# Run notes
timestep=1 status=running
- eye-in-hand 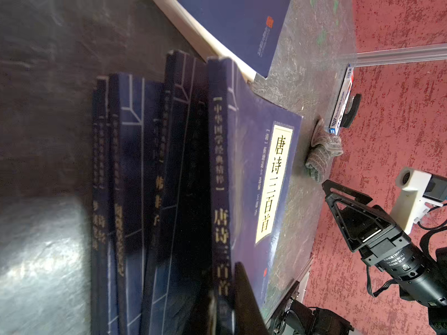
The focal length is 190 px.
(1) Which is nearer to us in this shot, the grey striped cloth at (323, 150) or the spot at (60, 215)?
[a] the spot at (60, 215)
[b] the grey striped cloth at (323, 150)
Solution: [a]
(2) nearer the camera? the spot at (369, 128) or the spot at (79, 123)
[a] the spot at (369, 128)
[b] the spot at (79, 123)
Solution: [b]
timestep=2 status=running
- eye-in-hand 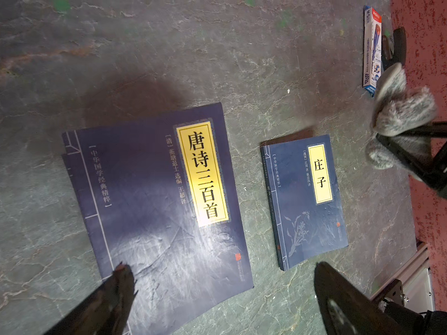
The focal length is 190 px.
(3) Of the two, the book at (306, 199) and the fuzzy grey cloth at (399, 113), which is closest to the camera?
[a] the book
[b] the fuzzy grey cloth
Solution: [b]
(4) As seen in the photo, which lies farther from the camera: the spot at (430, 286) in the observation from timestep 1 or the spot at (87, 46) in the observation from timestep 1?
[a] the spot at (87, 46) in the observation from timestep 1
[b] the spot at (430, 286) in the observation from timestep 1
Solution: [b]
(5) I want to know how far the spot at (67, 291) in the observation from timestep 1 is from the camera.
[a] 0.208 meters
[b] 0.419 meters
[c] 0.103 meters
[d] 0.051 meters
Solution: [c]
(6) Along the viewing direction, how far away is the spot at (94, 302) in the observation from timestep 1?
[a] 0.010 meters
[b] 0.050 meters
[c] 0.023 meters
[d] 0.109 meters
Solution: [d]
